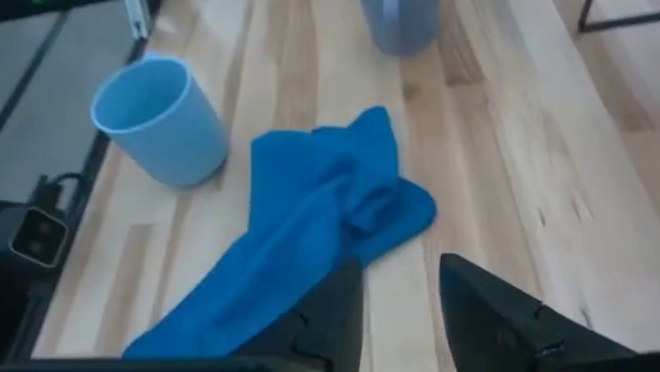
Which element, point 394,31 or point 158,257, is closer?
point 158,257

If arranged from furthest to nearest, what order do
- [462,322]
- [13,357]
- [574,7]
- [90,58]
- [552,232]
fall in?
[90,58], [574,7], [13,357], [552,232], [462,322]

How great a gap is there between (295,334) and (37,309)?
1.304 feet

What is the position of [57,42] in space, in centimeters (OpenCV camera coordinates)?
(-38.3, -20.1, 61.8)

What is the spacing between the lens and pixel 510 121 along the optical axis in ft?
1.213

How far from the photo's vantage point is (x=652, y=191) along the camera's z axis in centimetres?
30.2

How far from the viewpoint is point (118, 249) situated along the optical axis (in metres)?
0.386

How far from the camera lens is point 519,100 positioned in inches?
14.98

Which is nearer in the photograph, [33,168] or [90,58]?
[33,168]

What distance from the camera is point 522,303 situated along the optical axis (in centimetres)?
7.2

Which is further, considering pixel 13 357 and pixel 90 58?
pixel 90 58

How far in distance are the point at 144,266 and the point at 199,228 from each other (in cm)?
5.5

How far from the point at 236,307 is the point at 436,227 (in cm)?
16.4

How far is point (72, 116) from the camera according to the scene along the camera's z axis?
1.672 ft

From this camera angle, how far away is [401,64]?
44.3 cm

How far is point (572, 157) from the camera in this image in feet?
1.099

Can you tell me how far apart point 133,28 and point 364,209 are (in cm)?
45.8

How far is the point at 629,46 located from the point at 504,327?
1.466 ft

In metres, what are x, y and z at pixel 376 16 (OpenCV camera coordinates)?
(0.046, -0.167, 0.412)

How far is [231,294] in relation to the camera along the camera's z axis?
30.9 centimetres

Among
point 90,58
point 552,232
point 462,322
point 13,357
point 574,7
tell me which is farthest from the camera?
point 90,58

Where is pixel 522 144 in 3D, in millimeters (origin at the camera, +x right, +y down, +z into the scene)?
(168, -36, 353)

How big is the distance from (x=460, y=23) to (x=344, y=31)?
5.28 inches
